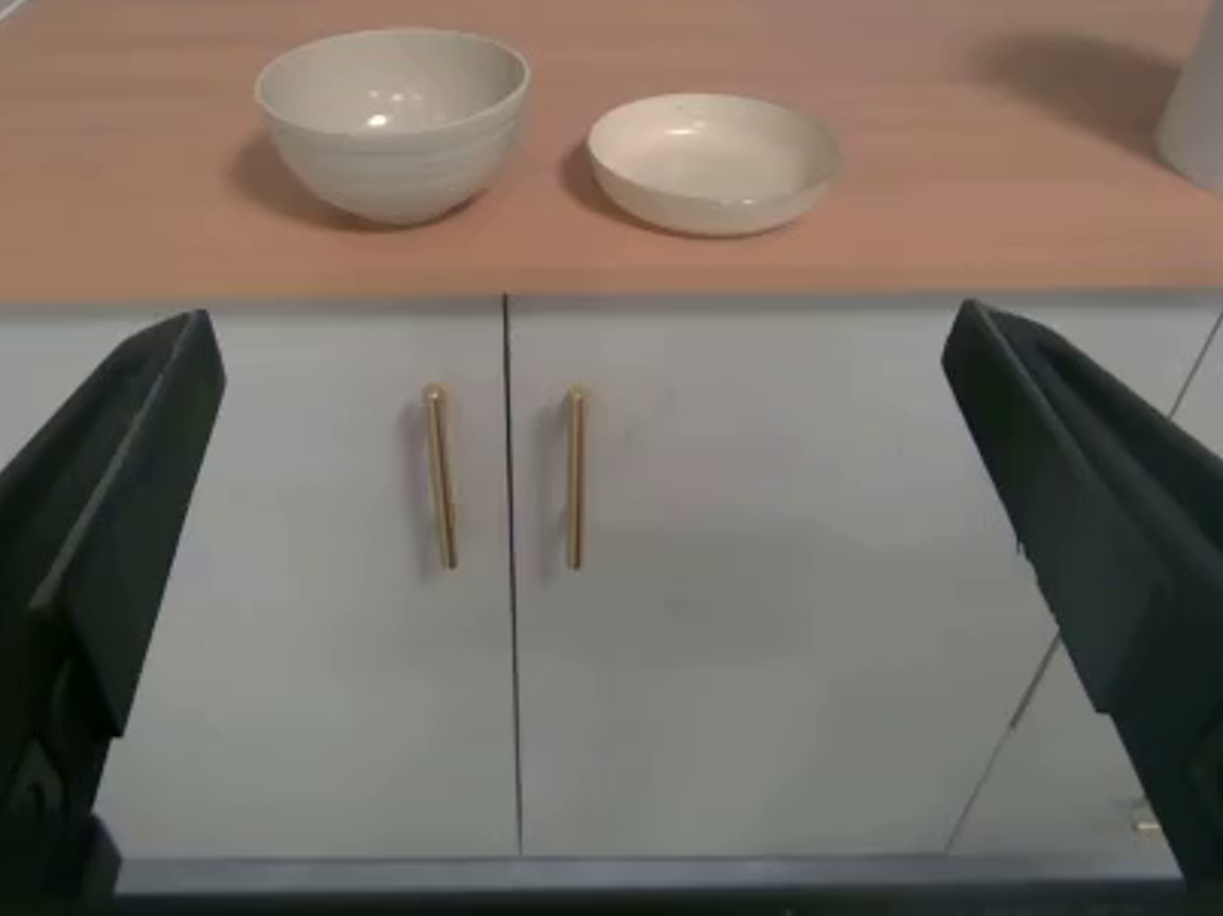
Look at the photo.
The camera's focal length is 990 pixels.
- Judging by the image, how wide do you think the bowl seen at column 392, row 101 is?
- Around 12.0 cm
